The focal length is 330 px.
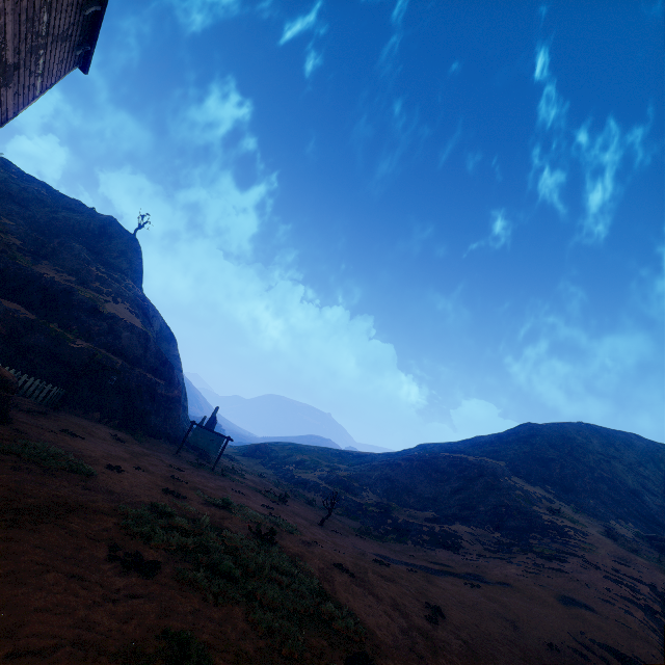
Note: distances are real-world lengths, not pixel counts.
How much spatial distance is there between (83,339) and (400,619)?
23.5m

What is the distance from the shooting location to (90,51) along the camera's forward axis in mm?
10703

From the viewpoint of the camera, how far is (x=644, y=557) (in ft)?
74.7

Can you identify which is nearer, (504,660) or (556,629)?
(504,660)

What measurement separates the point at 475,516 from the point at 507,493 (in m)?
5.52

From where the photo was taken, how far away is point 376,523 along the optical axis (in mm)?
26172

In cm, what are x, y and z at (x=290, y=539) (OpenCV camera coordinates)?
(-145, 713, 1144)

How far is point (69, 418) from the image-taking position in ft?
49.0

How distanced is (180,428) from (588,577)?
1125 inches

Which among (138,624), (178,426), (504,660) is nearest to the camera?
(138,624)

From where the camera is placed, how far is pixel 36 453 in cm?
782

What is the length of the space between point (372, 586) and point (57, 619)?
9128 mm

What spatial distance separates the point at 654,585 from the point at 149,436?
30.5 m

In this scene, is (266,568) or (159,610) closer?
(159,610)

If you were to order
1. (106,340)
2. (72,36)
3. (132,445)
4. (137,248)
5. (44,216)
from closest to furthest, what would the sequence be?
(72,36)
(132,445)
(106,340)
(44,216)
(137,248)

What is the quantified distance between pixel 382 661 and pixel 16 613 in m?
5.53

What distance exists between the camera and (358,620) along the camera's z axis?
706cm

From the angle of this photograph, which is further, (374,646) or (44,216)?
(44,216)

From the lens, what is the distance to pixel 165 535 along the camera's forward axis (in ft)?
22.6

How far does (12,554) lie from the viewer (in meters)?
4.16

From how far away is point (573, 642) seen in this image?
38.0 ft

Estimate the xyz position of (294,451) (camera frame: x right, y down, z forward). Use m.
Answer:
(-6.48, 20.33, 56.81)

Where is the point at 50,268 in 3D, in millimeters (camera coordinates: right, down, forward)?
(-22934, -5195, 27031)
